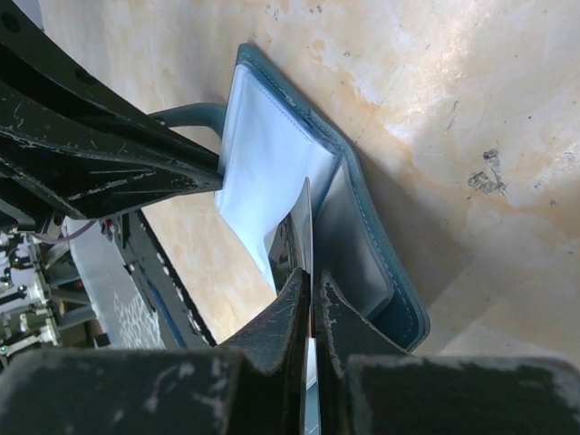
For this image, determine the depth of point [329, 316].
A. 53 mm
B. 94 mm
B.
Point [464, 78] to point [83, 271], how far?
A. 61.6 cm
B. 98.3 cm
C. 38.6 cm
B.
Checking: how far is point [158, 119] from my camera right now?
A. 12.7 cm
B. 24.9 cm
B.
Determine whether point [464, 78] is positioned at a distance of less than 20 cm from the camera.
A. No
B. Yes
B.
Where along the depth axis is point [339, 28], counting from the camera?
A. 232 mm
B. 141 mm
B.
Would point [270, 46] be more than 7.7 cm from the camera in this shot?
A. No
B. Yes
B.
